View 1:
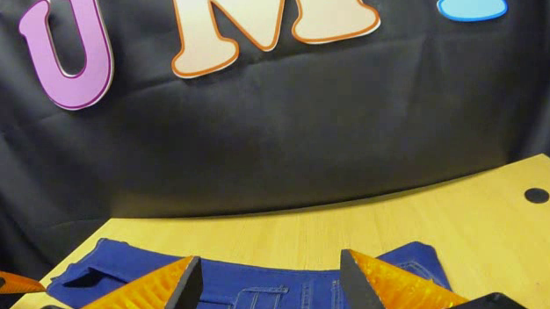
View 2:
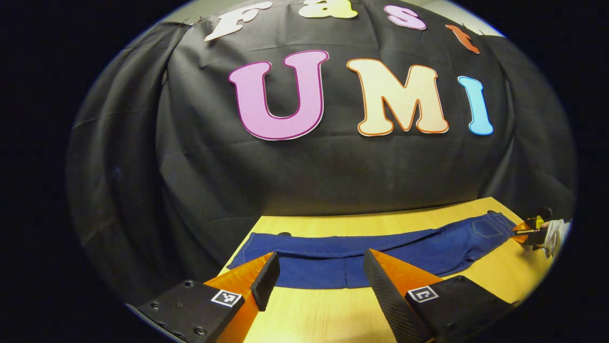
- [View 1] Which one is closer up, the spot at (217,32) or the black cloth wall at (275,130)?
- The spot at (217,32) sits closer.
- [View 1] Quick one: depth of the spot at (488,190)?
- 44.1 cm from the camera.
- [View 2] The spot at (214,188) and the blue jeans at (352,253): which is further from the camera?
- That's the spot at (214,188).
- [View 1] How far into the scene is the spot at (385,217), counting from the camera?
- Roughly 48.7 cm.
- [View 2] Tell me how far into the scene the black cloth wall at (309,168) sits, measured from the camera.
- Approximately 51.1 cm.
